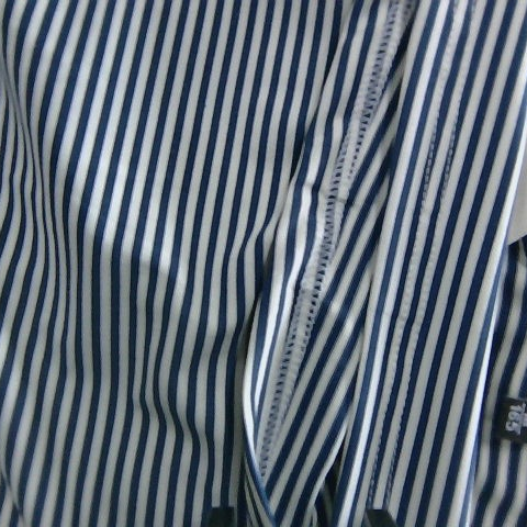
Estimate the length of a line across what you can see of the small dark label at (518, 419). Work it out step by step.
Physical size ~ 1.3 cm
Endpoints: (515, 441), (521, 400)
Apparent size = sqrt((521 - 515)**2 + (441 - 400)**2) = 41 px
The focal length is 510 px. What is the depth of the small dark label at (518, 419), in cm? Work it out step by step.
Distance from the camera = focal length * physical size / apparent size = 510 * 1.3 / 41 = 16.2 cm
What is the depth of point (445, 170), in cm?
17.0
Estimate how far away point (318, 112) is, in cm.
17.3
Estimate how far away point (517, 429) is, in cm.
16.4
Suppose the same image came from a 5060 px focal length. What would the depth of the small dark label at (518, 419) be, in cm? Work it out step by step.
Distance from the camera = focal length * physical size / apparent size = 5060 * 1.3 / 41 = 160.4 cm
